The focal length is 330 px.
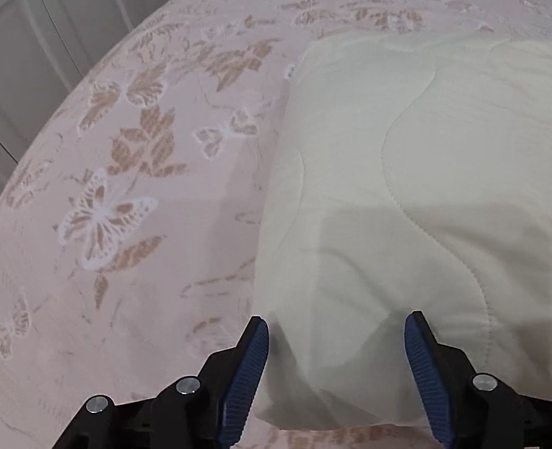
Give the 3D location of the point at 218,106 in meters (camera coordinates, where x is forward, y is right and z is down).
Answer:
(0.341, -0.066, -0.128)

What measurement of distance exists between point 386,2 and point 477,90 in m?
0.441

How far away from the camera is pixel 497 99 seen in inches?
5.27

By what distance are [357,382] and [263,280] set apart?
0.063 m

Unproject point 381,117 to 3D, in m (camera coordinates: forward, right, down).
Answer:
(0.151, 0.051, -0.054)

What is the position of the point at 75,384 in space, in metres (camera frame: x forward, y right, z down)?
(0.208, -0.171, 0.125)

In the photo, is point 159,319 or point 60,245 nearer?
point 159,319

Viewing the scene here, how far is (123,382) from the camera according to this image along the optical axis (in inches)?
8.14

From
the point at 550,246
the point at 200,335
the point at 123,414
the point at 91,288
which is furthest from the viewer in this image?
the point at 91,288

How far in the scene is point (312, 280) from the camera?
0.128m

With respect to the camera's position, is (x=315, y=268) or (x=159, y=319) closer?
(x=315, y=268)

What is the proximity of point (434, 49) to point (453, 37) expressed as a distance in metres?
0.035

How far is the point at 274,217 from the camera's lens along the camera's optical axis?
0.527 ft

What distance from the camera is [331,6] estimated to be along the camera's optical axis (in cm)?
44.9

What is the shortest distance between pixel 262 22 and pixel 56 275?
43.9 centimetres

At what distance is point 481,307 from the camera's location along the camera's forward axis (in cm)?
10.1

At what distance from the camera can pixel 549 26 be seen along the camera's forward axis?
0.392 metres

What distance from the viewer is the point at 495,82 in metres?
0.140

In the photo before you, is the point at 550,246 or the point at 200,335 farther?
the point at 200,335

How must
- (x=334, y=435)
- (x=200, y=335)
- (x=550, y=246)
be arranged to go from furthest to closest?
(x=200, y=335) > (x=334, y=435) > (x=550, y=246)

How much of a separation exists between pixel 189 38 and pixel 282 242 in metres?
0.450

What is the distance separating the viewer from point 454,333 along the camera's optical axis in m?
0.102

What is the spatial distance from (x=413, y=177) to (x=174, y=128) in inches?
10.98
